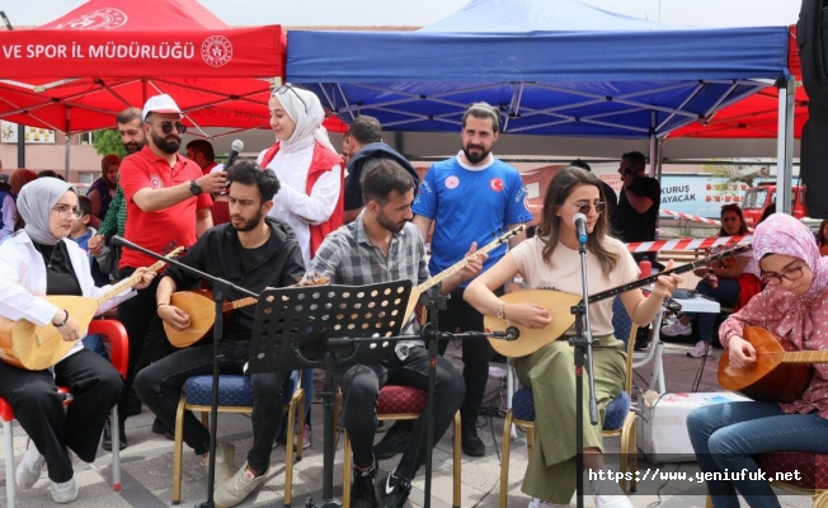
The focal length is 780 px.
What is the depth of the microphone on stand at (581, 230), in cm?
271.3
